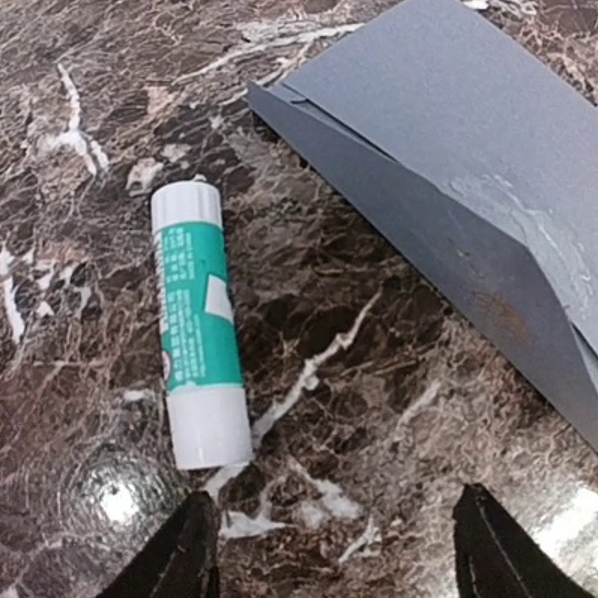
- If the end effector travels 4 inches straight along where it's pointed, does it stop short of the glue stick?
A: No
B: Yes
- A: No
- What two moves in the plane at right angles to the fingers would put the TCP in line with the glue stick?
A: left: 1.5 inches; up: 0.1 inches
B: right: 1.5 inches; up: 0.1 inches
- A: left: 1.5 inches; up: 0.1 inches
